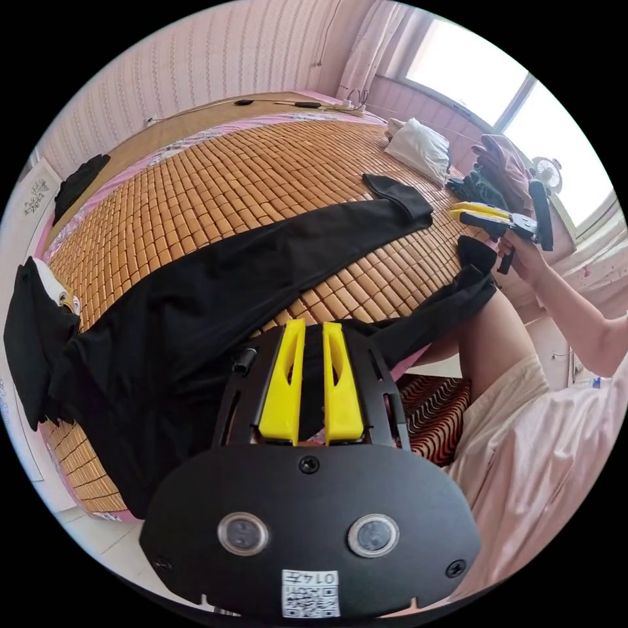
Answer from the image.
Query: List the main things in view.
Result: Black garment, tiled mat, two grippers with yellow jaws, a person, window, curtains, small fan
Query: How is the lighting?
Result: The scene is well lit by daylight, with the window looking very bright.
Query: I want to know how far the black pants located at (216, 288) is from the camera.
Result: 9.4 inches.
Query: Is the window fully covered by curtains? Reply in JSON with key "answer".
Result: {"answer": "no"}
